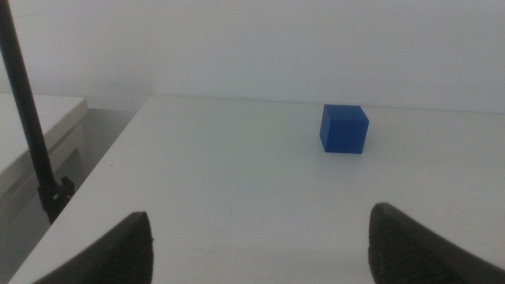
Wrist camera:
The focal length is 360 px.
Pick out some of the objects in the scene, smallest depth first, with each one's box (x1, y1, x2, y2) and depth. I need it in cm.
- blue cube: [320, 104, 369, 154]; 46.9 cm
- black metal pole: [0, 0, 73, 223]; 47.9 cm

